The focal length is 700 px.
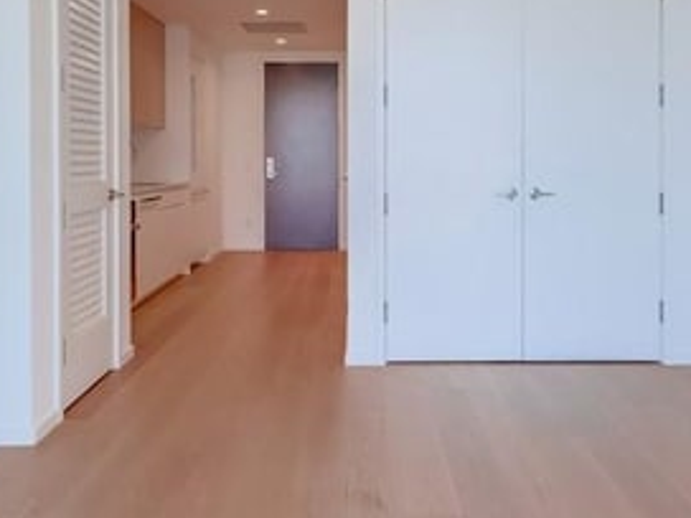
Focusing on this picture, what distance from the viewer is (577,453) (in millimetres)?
2729

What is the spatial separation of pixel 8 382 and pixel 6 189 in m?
0.75

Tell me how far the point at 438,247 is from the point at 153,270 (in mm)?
2815

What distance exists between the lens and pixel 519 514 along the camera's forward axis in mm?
2290

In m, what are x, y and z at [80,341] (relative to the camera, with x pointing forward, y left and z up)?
(3.34, 1.21, -0.35)

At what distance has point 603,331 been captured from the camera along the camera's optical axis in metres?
3.85

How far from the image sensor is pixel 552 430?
9.71 ft

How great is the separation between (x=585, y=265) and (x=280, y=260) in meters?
4.36

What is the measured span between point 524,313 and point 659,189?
0.98m

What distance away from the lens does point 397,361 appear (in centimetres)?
390

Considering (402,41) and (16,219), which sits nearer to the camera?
(16,219)

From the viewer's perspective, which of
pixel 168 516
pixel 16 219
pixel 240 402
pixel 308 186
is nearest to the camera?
pixel 168 516

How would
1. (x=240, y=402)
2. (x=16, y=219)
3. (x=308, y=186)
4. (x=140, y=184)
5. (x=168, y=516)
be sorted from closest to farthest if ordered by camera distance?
1. (x=168, y=516)
2. (x=16, y=219)
3. (x=240, y=402)
4. (x=140, y=184)
5. (x=308, y=186)

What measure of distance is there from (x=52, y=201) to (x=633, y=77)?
2.93m

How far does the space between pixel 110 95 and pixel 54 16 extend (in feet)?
2.51

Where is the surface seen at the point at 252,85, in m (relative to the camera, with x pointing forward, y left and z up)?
(8.26, 1.11, 2.12)

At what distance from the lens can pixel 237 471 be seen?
2614mm

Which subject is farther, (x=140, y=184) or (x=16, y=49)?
(x=140, y=184)

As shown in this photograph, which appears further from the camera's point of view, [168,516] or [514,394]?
[514,394]

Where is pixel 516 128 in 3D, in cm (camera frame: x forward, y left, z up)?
(368, -92, 71)

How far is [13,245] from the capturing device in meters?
2.77

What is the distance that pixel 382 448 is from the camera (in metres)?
2.80

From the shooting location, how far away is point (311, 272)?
6.83 metres
